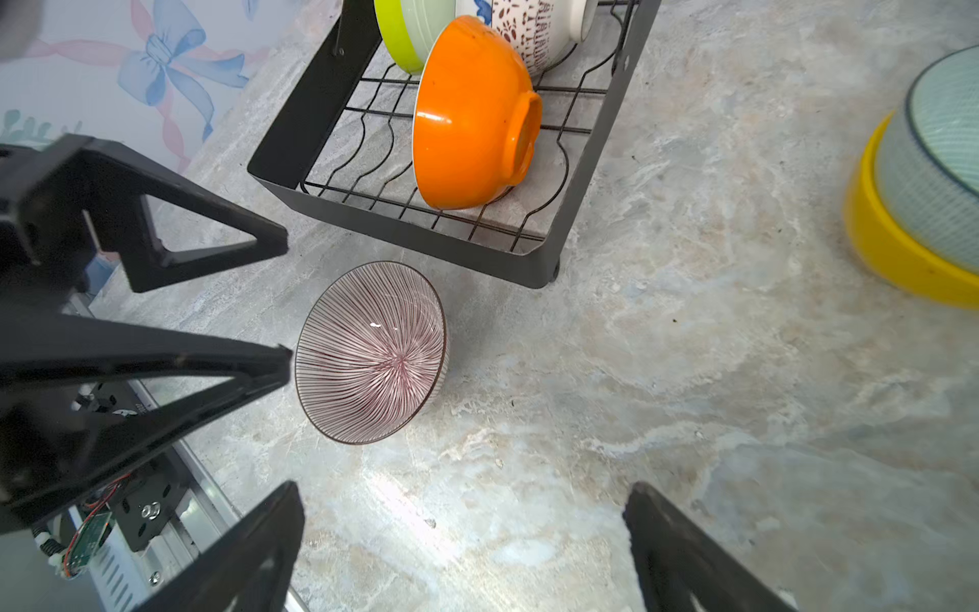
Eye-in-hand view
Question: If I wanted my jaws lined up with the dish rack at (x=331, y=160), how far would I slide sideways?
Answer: left by 6.4 in

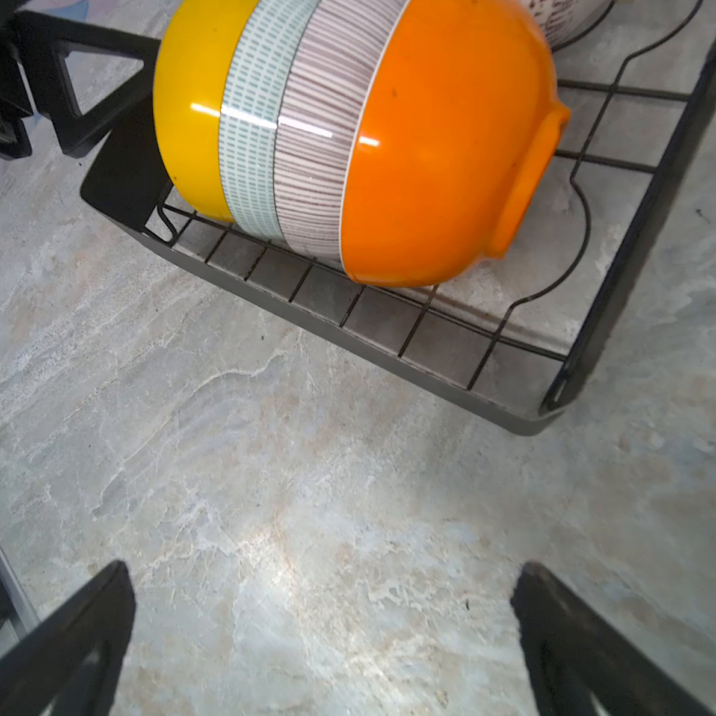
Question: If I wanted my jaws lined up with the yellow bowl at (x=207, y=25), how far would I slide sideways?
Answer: left by 2.0 in

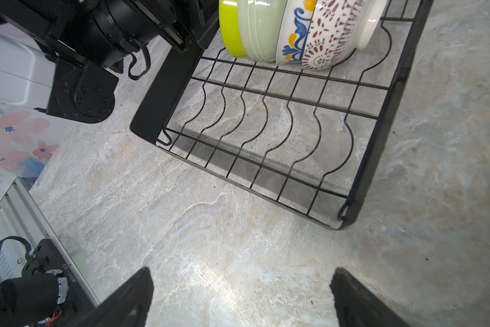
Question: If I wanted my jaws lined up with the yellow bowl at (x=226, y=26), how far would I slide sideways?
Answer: left by 0.9 in

